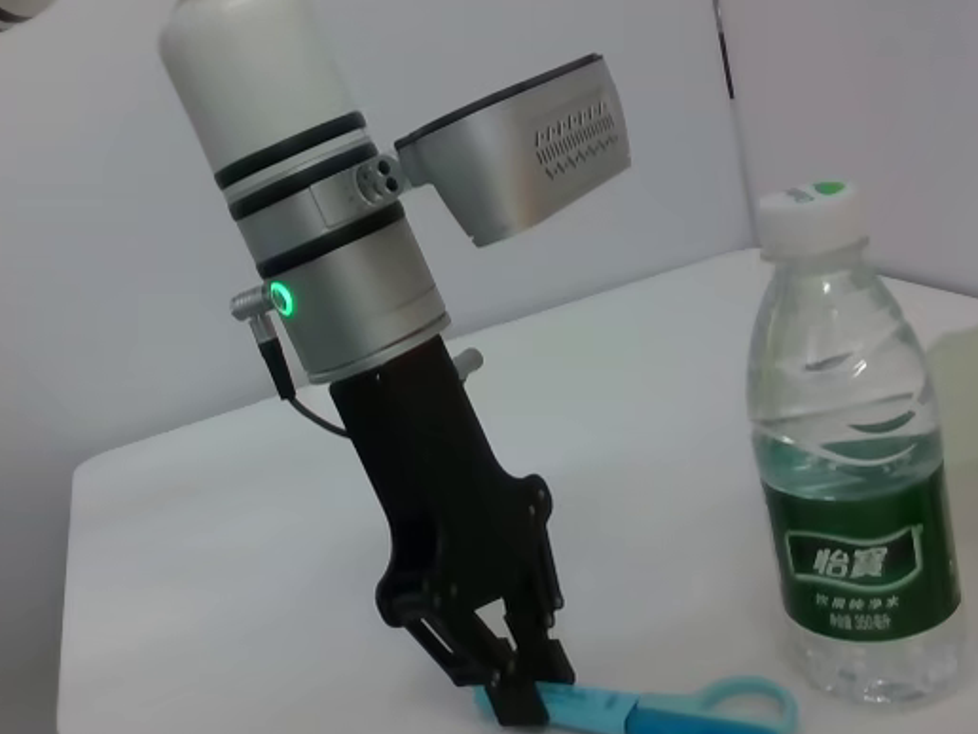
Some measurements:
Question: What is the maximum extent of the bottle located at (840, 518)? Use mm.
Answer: 181mm.

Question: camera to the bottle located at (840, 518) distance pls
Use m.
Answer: 0.39m.

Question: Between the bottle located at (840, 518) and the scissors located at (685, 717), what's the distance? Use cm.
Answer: 9cm.

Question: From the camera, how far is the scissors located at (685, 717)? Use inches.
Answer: 16in.

